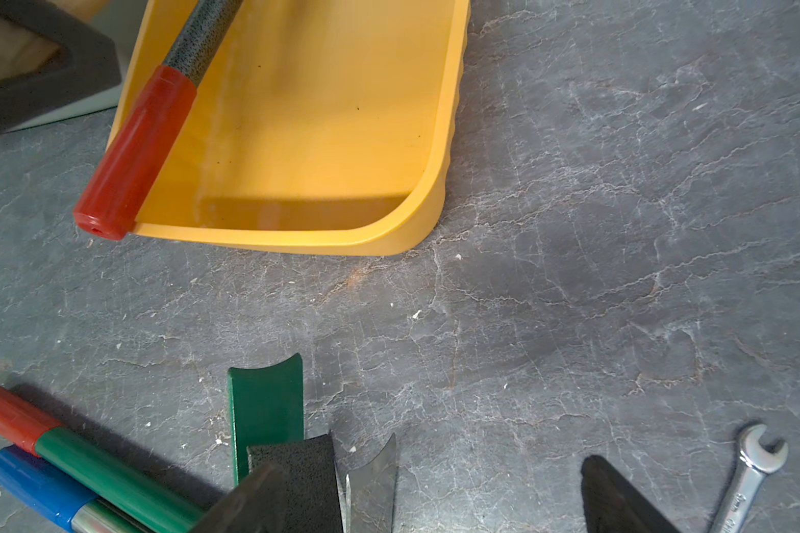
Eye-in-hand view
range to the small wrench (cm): 17
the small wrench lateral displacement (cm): right 17
